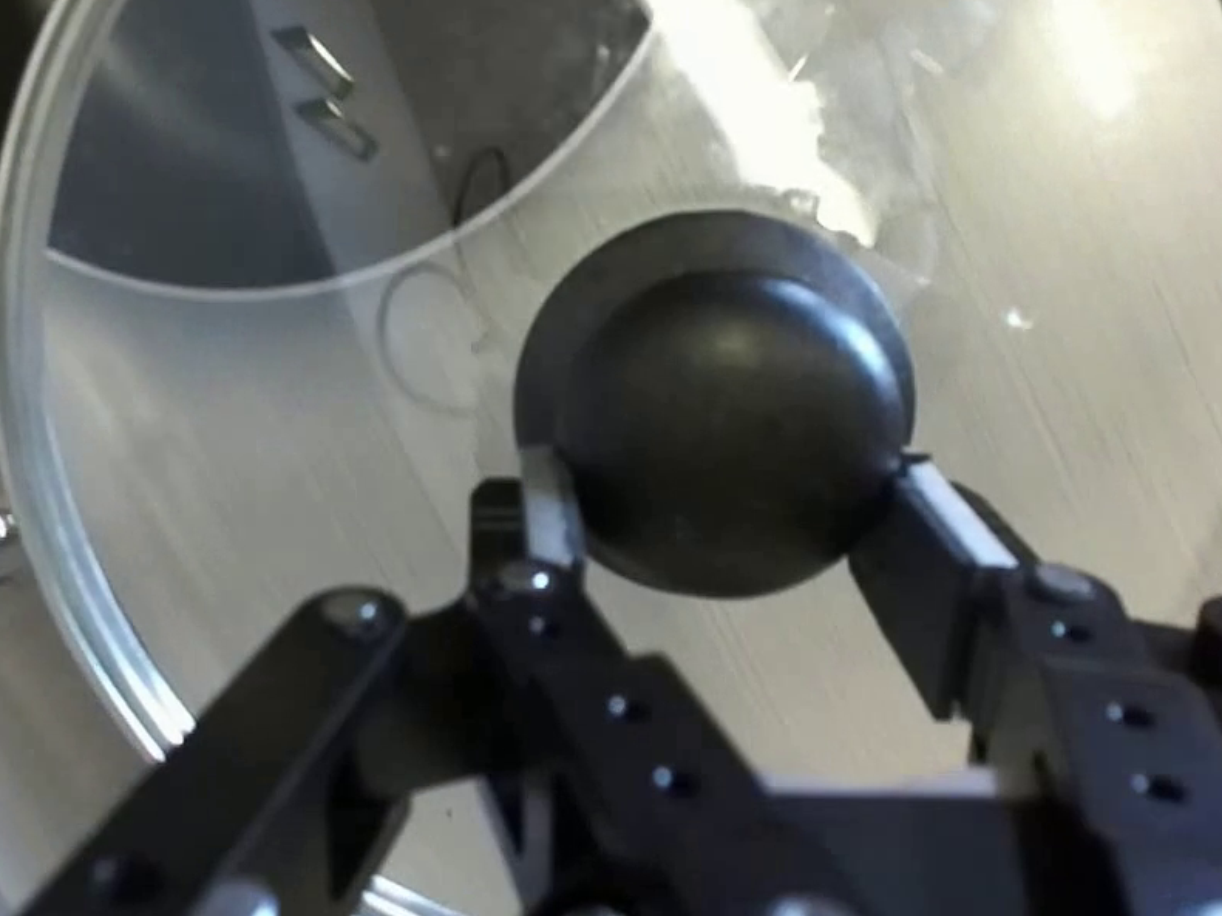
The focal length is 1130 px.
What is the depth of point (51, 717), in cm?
40.1
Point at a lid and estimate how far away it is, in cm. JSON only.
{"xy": [1193, 200], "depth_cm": 34.2}
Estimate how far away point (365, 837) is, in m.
0.115
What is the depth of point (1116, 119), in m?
0.341
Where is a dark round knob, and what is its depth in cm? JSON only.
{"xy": [712, 373], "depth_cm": 15.3}
